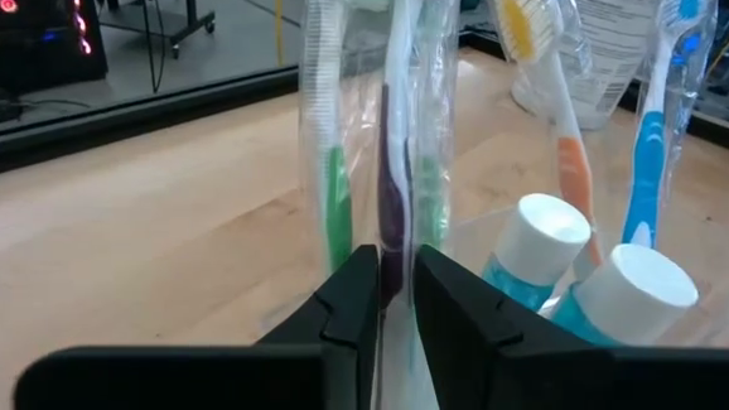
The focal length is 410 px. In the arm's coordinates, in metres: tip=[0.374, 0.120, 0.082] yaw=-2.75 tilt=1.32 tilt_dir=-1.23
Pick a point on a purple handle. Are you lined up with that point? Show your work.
Purple handle: at (391, 196)
Where the gripper would land if lowered straight down: (391, 258)
Error right in the image ≈ -0.005 m
Error up in the image ≈ 0.000 m
Image right, in the arm's axes = (cos(yaw), sin(yaw)) = (cos(-2.75), sin(-2.75)) = (-0.924, -0.382)
Image up, in the arm's axes = (-sin(yaw), cos(yaw)) = (0.382, -0.924)
Move = error right × image right + error up × image up = -0.005 × (-0.924, -0.382) + 0.000 × (0.382, -0.924) = (0.005, 0.002) m
Target = tip + move = (0.374, 0.120) + (0.005, 0.002) = (0.379, 0.122) m
Length of the move = √(0.005² + 0.002²) = 0.005 m
Lined up (within 0.02 m)? 0.005 < 0.02, so yes
